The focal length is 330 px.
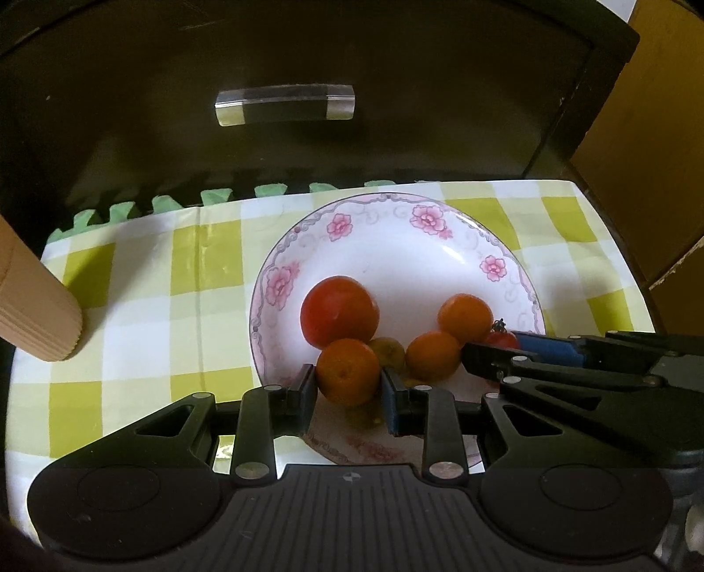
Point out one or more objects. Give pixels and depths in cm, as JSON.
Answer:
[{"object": "large tomato", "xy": [339, 309], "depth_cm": 16.8}, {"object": "floral bowl", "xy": [396, 229], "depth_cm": 22.9}, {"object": "orange", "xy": [347, 370], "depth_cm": 13.7}]

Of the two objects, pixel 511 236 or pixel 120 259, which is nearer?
pixel 120 259

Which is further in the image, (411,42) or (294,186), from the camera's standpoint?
(294,186)

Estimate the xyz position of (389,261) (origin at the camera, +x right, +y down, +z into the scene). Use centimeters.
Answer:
(2.7, -2.4, 22.5)

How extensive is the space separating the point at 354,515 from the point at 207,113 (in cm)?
23.7

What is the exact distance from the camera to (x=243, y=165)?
0.767 ft

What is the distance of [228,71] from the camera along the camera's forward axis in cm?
16.2

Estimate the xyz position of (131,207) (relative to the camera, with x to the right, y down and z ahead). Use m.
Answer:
(-0.189, -0.077, 0.232)

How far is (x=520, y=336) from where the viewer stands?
172 millimetres

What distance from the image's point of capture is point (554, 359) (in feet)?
0.486

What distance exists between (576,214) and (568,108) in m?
0.117

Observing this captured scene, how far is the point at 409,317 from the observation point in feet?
0.692

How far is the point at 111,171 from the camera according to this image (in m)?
0.202

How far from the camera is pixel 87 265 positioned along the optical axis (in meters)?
0.204

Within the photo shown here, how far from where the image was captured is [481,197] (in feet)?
0.881

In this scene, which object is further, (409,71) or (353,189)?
(353,189)

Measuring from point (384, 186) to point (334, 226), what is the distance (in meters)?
0.076

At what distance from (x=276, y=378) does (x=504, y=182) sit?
26.7 centimetres
